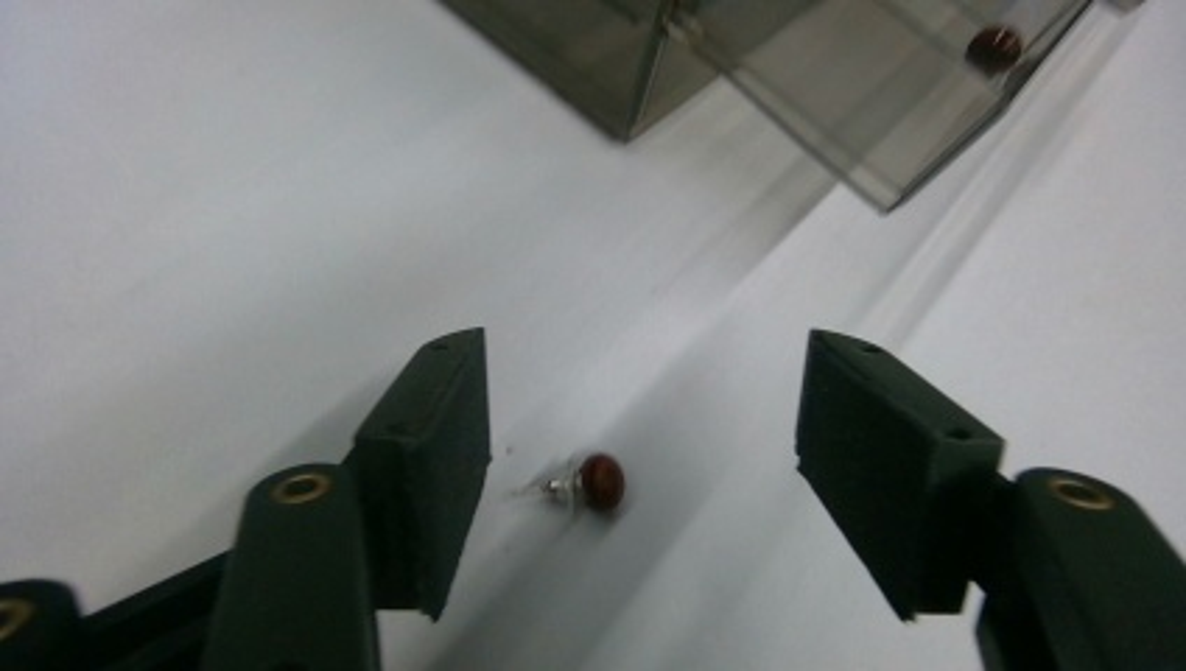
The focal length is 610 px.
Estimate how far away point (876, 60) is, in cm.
10.9
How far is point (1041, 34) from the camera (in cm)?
14.4
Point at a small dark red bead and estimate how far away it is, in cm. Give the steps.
Pixel: (602, 476)
Endpoints: (602, 454), (602, 510)
Apparent span = 510 - 454 = 56 px
Real span ≈ 1.1 cm
Depth = focal length · real span / apparent span = 610 · 1.1 / 56 = 12.0 cm
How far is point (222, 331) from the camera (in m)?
0.127
